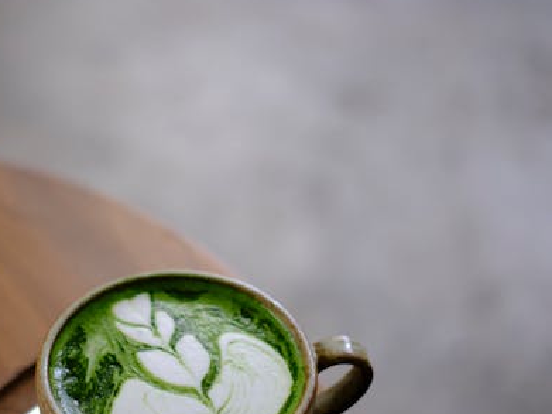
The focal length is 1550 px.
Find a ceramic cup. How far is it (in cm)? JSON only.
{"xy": [184, 394], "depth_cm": 63.1}
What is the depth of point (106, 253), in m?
0.779
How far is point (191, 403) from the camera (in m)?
0.628
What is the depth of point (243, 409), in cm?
62.5
